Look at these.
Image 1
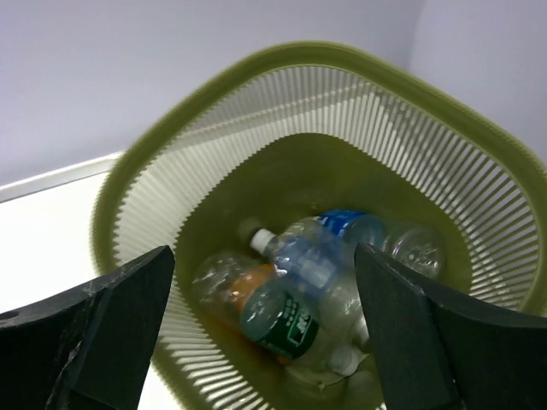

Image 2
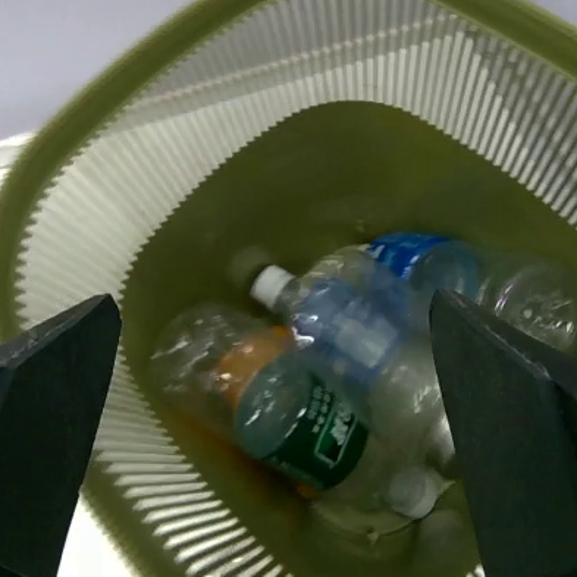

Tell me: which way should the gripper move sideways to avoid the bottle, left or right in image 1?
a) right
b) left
b) left
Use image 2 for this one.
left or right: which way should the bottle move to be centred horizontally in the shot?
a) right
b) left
b) left
